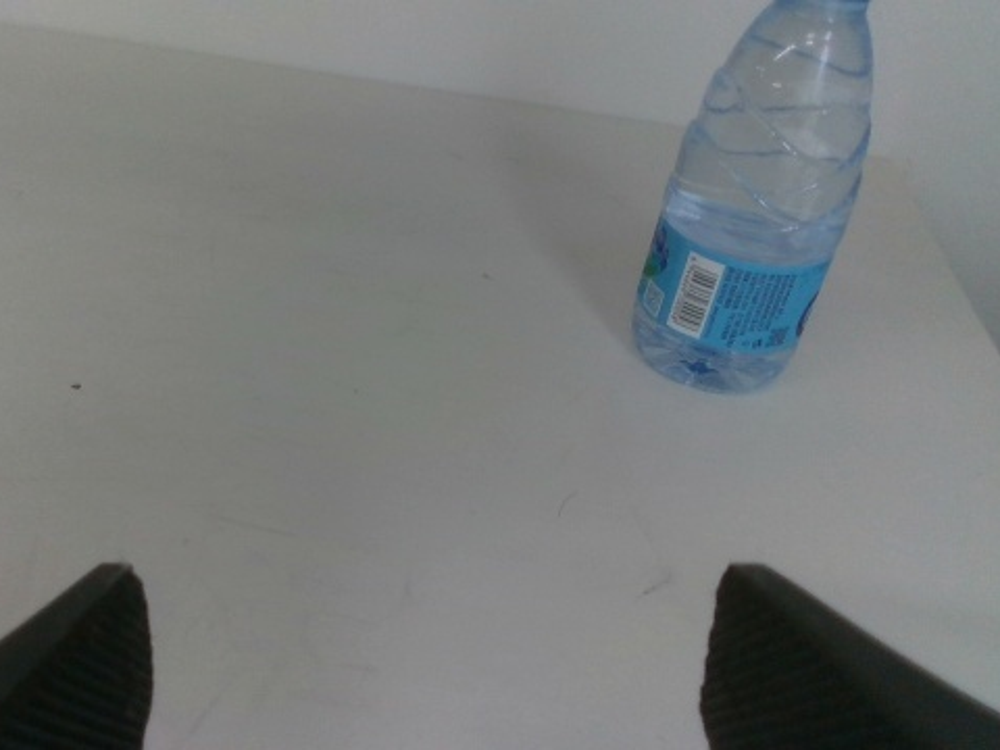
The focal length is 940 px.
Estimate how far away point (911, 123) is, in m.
0.564
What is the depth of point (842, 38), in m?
0.308
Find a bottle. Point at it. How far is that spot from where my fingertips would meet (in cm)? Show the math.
Where the fingertips would meet: pixel (437, 624), depth ≈ 11.9 cm
Bottle: pixel (767, 173), depth ≈ 32.2 cm
Ahead = object depth − fingertip depth = 32.2 − 11.9 = 20.3 cm
Right of the fingertips ≈ 12.3 cm
Down from the fingertips ≈ -9.9 cm
Total distance = √(ahead² + right² + down²) = √(20.3² + 12.3² + (-9.9)²) = 25.7 cm
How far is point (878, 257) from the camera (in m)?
0.482
